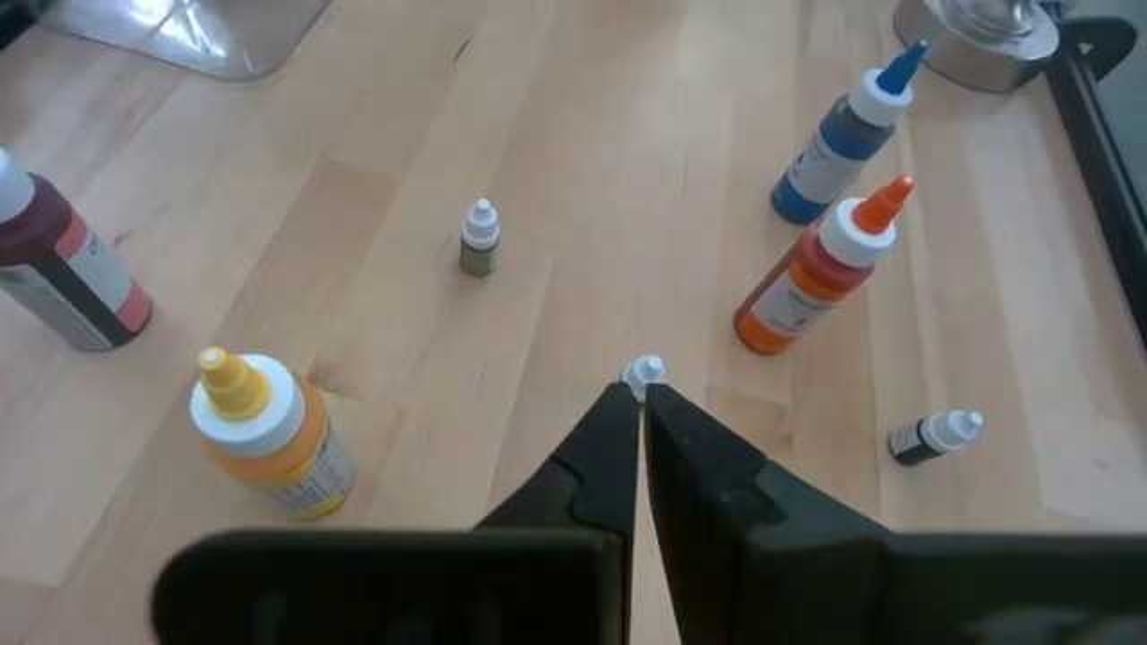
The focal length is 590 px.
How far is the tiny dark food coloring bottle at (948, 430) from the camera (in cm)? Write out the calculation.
True size ~ 4.8 cm
Edge pixels: (890, 451), (983, 419)
Apparent size = sqrt((983 - 890)**2 + (451 - 419)**2) = 98 px
Depth = focal length * true size / apparent size = 590 * 4.8 / 98 = 28.9 cm
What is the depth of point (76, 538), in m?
0.217
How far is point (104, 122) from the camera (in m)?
0.310
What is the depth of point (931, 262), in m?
0.376
